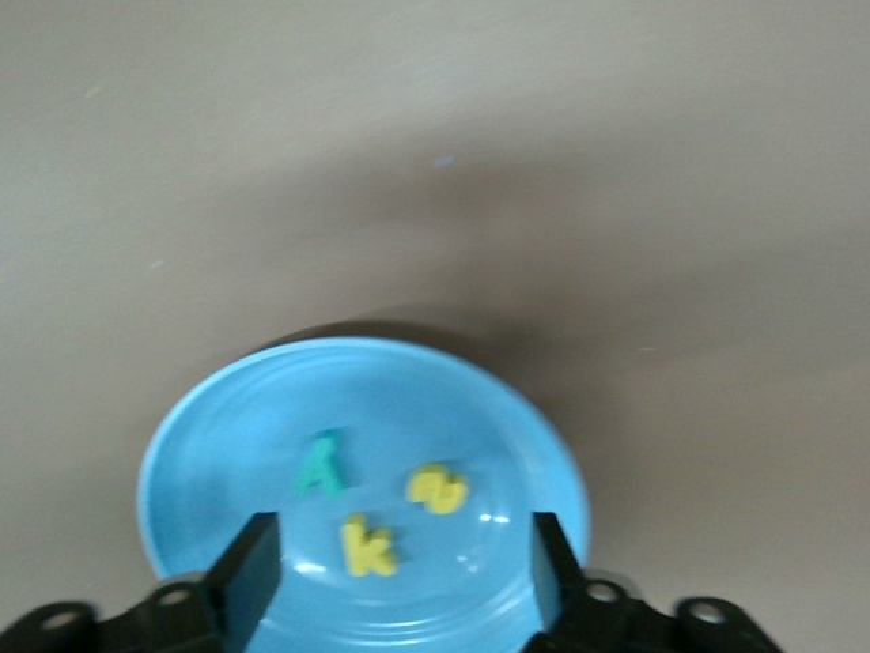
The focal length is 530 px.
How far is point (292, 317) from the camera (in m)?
0.224
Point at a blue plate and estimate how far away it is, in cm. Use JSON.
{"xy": [394, 407], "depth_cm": 23.0}
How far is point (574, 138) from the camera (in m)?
0.196
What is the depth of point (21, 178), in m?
0.205
